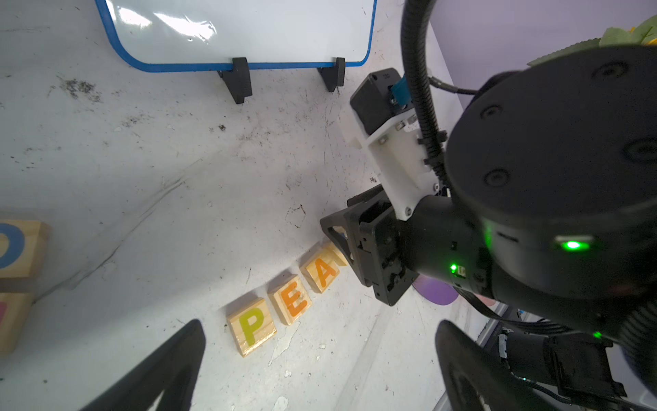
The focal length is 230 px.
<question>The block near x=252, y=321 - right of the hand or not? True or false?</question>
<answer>false</answer>
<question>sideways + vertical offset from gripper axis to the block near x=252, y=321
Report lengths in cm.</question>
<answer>5.7 cm left, 7.3 cm down.</answer>
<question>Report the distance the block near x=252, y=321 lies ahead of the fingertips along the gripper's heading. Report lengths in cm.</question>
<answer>Roughly 6.1 cm.</answer>
